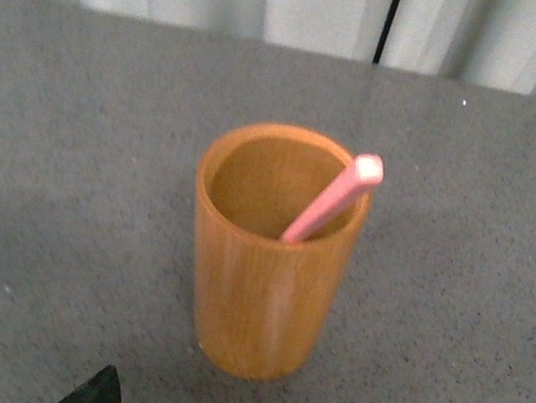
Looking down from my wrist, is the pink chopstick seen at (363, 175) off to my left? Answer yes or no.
no

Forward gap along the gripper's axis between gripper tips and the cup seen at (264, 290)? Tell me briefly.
4.5 inches from the fingertips.

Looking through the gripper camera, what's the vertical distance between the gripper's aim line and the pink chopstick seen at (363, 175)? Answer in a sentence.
Move 0.9 inches up.

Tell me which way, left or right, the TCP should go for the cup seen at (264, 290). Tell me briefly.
Left, I think.

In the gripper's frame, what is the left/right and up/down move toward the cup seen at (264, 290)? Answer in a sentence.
You'd move 0.6 inches left and 2.1 inches down.

